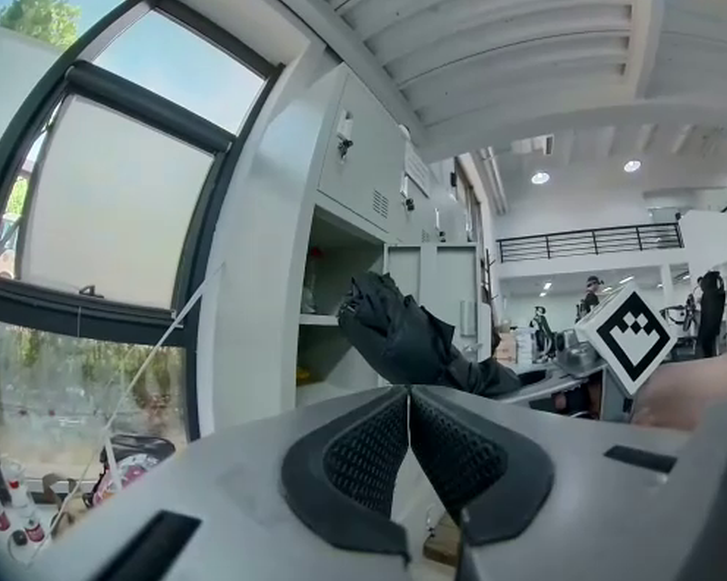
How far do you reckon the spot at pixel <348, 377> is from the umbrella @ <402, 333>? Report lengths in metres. 0.501 m or so.
